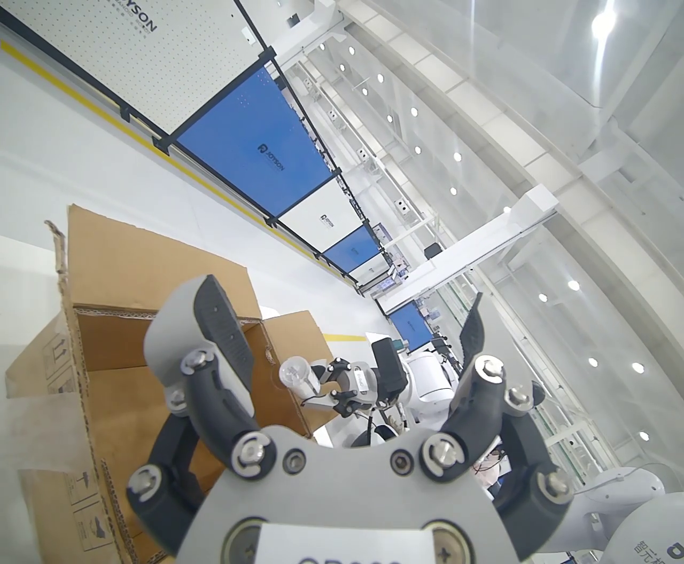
Nearer to camera: pixel column 414, row 320, or pixel column 300, row 281?
(1) pixel column 300, row 281
(2) pixel column 414, row 320
Answer:
1
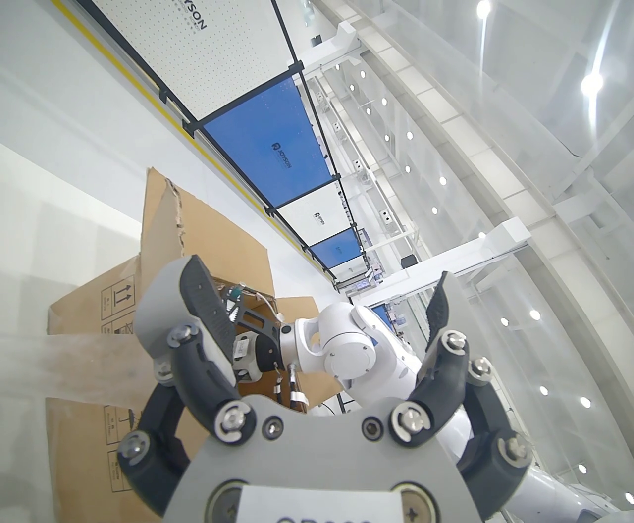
Nearer to camera: pixel column 400, row 125, or pixel column 451, row 117?
(1) pixel column 400, row 125
(2) pixel column 451, row 117
Answer:
2
